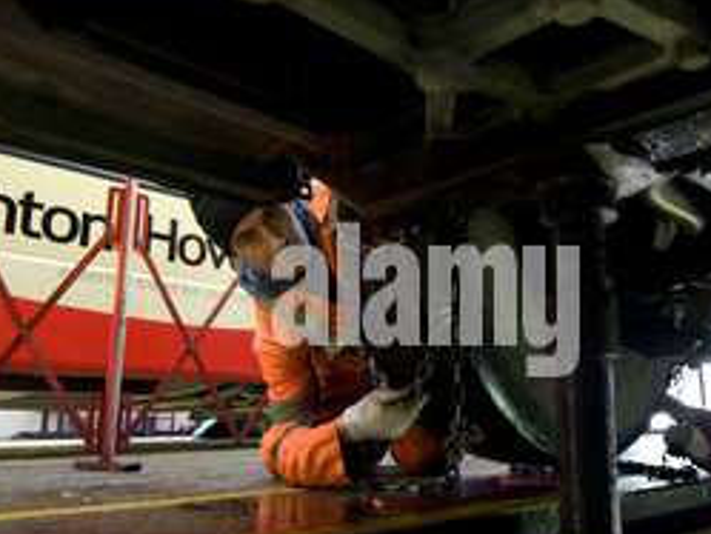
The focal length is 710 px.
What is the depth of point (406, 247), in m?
1.160
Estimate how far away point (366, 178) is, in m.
1.167
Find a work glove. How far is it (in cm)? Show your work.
Position in the image: (381, 415)
Edges: (338, 429), (429, 398)
Span in the image = sqrt((429 - 338)^2 + (429 - 398)^2) = 96 px
Actual span ≈ 17.6 cm
Depth = focal length * actual span / span in the image = 710 * 17.6 / 96 = 130.2 cm
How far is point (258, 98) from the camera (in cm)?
105.8
